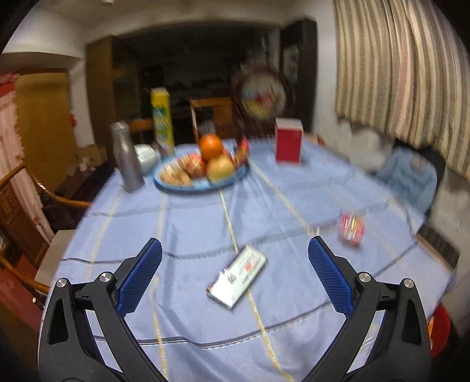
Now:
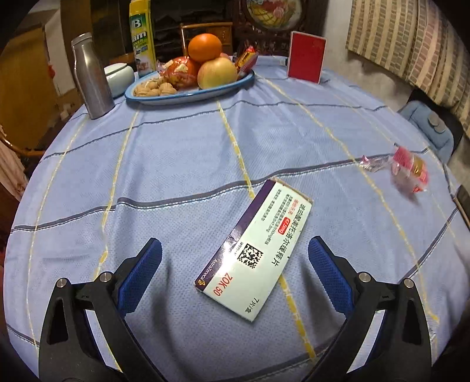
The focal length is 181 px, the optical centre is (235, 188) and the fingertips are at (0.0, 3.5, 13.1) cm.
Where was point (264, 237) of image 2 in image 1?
[238, 271]
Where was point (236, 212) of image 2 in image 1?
[227, 262]
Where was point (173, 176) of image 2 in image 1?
[194, 242]
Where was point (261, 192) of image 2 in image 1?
[239, 251]
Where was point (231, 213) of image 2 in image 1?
[225, 262]
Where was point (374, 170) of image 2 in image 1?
[322, 234]
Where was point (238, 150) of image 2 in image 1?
[231, 229]
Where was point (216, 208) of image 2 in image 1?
[218, 261]
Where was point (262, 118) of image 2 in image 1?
[248, 207]
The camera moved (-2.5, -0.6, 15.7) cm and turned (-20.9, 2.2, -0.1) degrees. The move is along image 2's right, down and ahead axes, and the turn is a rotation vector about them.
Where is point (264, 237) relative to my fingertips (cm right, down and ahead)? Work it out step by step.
In image 1: (238, 271)
Lens distortion: too large to triangulate
Estimated depth ~ 11.7 cm
Right of the camera = (x - centre x) * depth / focal length = (264 - 235) * 11.7 / 181 = 1.9 cm
Down from the camera = (y - centre y) * depth / focal length = (237 - 188) * 11.7 / 181 = 3.2 cm
From the fingertips = (right, down, depth) - fingertips = (1.9, 3.2, 11.7) - (0.0, 3.5, 13.1) = (1.9, -0.3, -1.4) cm
Is that point where the fingertips would close? yes
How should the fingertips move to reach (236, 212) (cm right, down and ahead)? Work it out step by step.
In image 1: (227, 262)
Lens distortion: too large to triangulate
Estimated depth ~ 15.5 cm
Right of the camera = (x - centre x) * depth / focal length = (236 - 235) * 15.5 / 181 = 0.1 cm
Down from the camera = (y - centre y) * depth / focal length = (212 - 188) * 15.5 / 181 = 2.1 cm
From the fingertips = (right, down, depth) - fingertips = (0.1, 2.1, 15.5) - (0.0, 3.5, 13.1) = (0.1, -1.4, 2.4) cm
Is that point where the fingertips would close? no
